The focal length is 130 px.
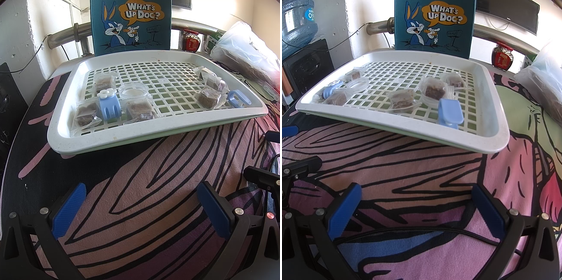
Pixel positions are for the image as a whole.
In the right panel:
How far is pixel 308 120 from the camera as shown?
168mm

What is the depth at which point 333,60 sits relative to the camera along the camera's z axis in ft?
1.303

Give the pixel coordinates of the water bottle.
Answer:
[287,28]

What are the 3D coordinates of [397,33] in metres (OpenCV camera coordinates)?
(-0.080, -0.363, 0.334)

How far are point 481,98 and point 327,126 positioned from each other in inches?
9.26

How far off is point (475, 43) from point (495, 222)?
0.753m

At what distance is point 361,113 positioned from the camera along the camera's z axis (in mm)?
115

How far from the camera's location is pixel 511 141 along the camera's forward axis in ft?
0.491

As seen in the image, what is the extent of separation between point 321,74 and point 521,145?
60.5 centimetres

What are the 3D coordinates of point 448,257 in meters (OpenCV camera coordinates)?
(0.023, 0.092, 0.073)

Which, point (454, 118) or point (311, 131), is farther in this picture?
point (311, 131)

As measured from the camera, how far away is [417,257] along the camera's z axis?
7.3cm

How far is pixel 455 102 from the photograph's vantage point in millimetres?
130

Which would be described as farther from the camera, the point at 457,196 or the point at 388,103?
the point at 388,103

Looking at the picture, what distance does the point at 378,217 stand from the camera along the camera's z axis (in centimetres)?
9.3

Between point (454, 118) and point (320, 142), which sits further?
point (320, 142)

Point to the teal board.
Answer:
[433,26]

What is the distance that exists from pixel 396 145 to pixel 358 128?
59 mm

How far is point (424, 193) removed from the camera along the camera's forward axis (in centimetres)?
10.9
